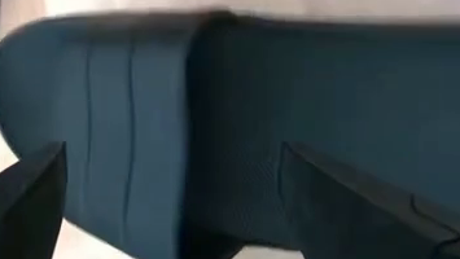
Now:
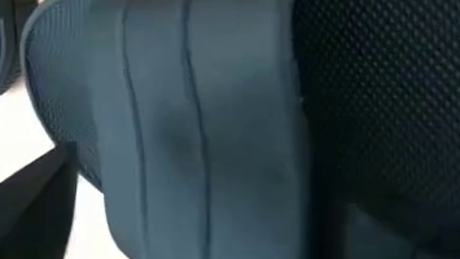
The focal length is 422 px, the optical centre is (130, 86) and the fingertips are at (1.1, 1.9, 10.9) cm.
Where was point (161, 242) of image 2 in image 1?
[96, 204]
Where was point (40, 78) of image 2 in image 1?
[2, 89]
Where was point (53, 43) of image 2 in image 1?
[20, 63]
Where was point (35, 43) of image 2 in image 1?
[2, 61]
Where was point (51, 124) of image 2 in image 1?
[7, 128]
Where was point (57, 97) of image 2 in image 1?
[15, 106]
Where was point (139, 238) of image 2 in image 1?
[80, 206]
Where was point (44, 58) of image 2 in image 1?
[8, 74]
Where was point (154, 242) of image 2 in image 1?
[91, 205]
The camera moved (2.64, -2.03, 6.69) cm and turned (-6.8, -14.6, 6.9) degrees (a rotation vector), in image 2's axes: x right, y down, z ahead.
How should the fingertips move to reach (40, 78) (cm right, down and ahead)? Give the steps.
In image 1: (2, 89)
Lens distortion: small
Without the rotation = (2, 89) rotated by (6.8, 14.6, -6.9) degrees = (111, 48)
Disparity in x = 111 - 40 = 71 px
Pixels from centre = 111 - 130 = -19 px
Depth = (focal length * move right - pixels from centre * move ahead) / disparity = (422 * 2.64 - (-19) * 6.69) / 71 = (1114.08 - (-127.11)) / 71 = 1241.19 / 71 = 17.5 cm
Right of the camera = (x - centre x) * depth / focal length = (40 - 130) * 17.5 / 422 = -3.7 cm
Down from the camera = (y - centre y) * depth / focal length = (78 - 86) * 17.5 / 422 = -0.3 cm
From the fingertips = (right, down, depth) - fingertips = (-3.7, -0.3, 17.5) - (1.1, 1.9, 10.9) = (-4.8, -2.2, 6.6) cm
If I closed now, would that point be between the fingertips? no
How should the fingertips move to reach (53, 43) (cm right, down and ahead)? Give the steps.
In image 1: (20, 63)
Lens distortion: small
Without the rotation = (20, 63) rotated by (6.8, 14.6, -6.9) degrees = (124, 20)
Disparity in x = 124 - 53 = 71 px
Pixels from centre = 124 - 130 = -6 px
Depth = (focal length * move right - pixels from centre * move ahead) / disparity = (422 * 2.64 - (-6) * 6.69) / 71 = (1114.08 - (-40.14)) / 71 = 1154.22 / 71 = 16.3 cm
Right of the camera = (x - centre x) * depth / focal length = (53 - 130) * 16.3 / 422 = -3.0 cm
Down from the camera = (y - centre y) * depth / focal length = (43 - 86) * 16.3 / 422 = -1.7 cm
From the fingertips = (right, down, depth) - fingertips = (-3.0, -1.7, 16.3) - (1.1, 1.9, 10.9) = (-4.1, -3.6, 5.4) cm
If I closed now, would that point be between the fingertips? no
